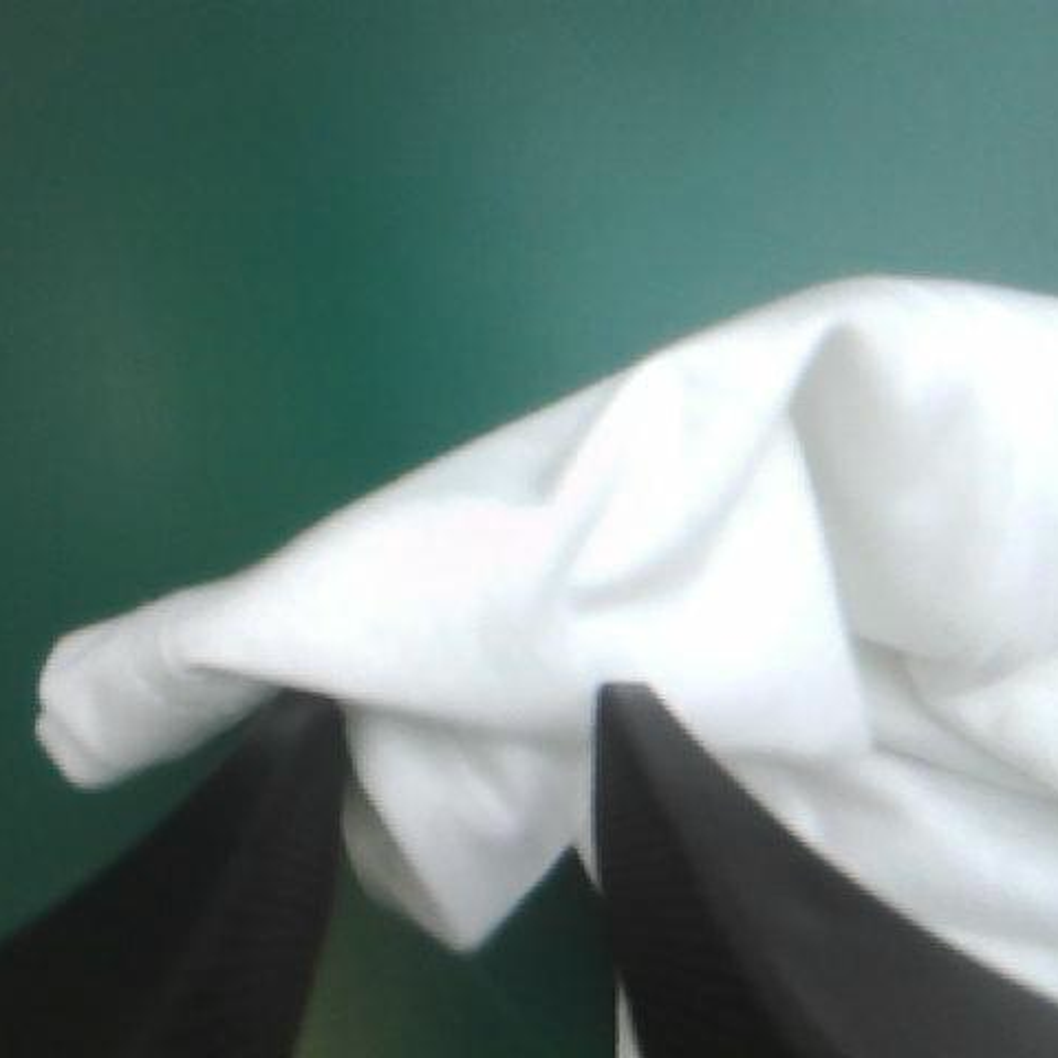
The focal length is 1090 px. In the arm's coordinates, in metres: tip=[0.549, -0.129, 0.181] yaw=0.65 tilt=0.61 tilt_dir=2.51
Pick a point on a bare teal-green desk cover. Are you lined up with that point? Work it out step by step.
Bare teal-green desk cover: pixel (135, 281)
Where the gripper would land if it went straight down: (572, 740)
Error right in the picture ≈ -0.095 m
Error up in the picture ≈ 0.106 m
Picture right, in the arm's axes = (cos(yaw), sin(yaw)) = (cos(0.65), sin(0.65)) = (0.796, 0.605)
Picture up, in the arm's axes = (-sin(yaw), cos(yaw)) = (-0.605, 0.796)
Move = error right · picture right + error up · picture up = -0.095 · (0.796, 0.605) + 0.106 · (-0.605, 0.796) = (-0.140, 0.027) m
New position = tip + move = (0.549, -0.129) + (-0.140, 0.027) = (0.409, -0.102) m
Length of the move = √((-0.140)² + 0.027²) = 0.143 m
Lined up (within 0.02 m)? 0.143 ≥ 0.02, so no
